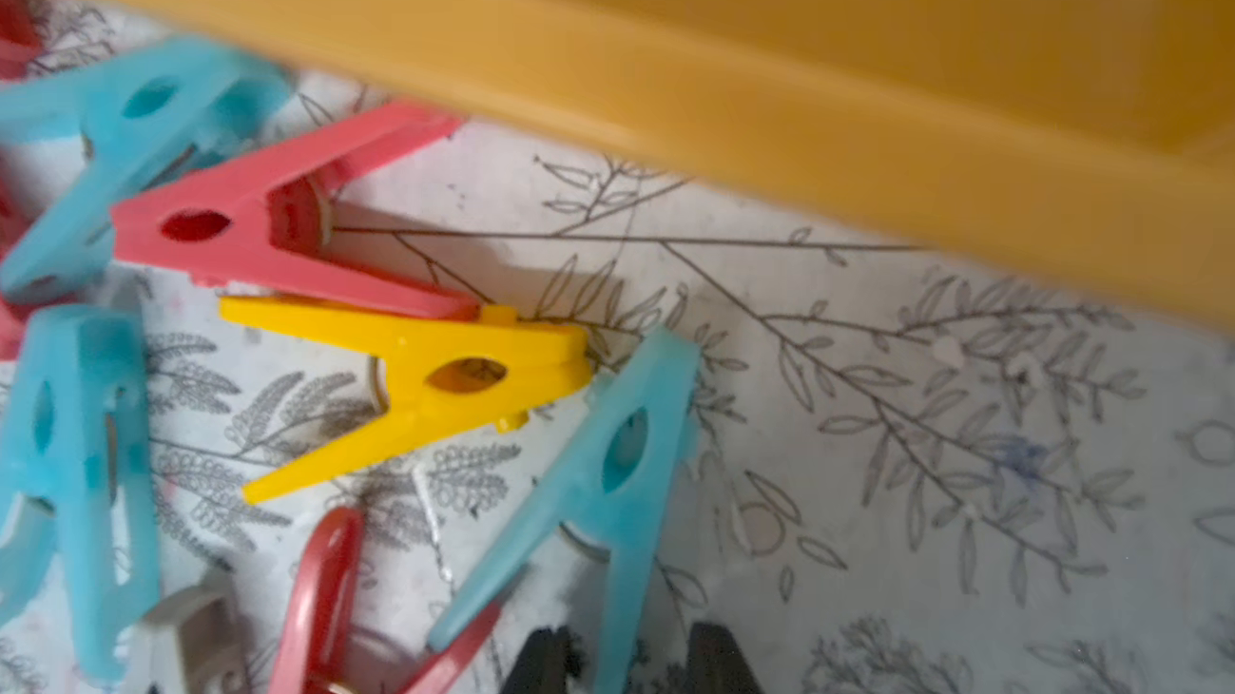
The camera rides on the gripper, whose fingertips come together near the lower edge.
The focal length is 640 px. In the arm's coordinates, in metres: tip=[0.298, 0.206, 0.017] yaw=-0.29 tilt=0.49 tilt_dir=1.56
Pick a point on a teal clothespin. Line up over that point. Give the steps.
Teal clothespin: pixel (601, 478)
Going straight down, the gripper lands at: (633, 649)
Gap right in the picture ≈ -0.004 m
Gap up in the picture ≈ 0.026 m
Picture right, in the arm's axes = (cos(yaw), sin(yaw)) = (cos(-0.29), sin(-0.29)) = (0.958, -0.286)
Picture up, in the arm's axes = (-sin(yaw), cos(yaw)) = (0.286, 0.958)
Move = gap right × picture right + gap up × picture up = -0.004 × (0.958, -0.286) + 0.026 × (0.286, 0.958) = (0.004, 0.026) m
Goal = tip + move = (0.298, 0.206) + (0.004, 0.026) = (0.302, 0.232) m
Length of the move = √(0.004² + 0.026²) = 0.026 m
Lined up already (within 0.02 m)? 0.026 ≥ 0.02, so no
